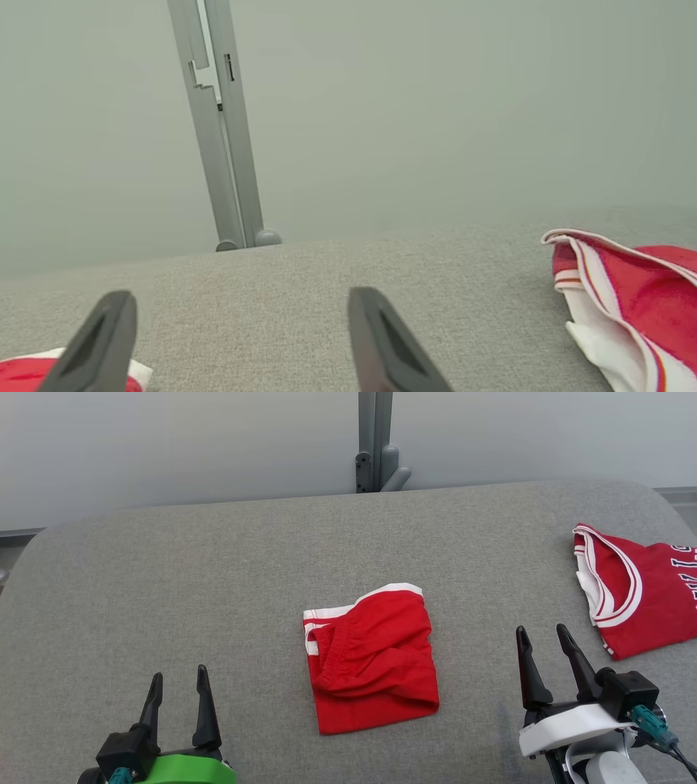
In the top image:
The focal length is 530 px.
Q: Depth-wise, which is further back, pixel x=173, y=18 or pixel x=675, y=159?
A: pixel x=675, y=159
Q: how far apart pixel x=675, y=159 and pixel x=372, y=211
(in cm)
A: 35.7
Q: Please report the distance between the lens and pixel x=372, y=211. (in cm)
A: 73.5
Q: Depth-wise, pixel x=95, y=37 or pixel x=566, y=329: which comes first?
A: pixel x=566, y=329
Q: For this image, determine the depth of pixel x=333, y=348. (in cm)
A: 32.0
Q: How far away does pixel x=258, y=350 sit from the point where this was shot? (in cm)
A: 31.9
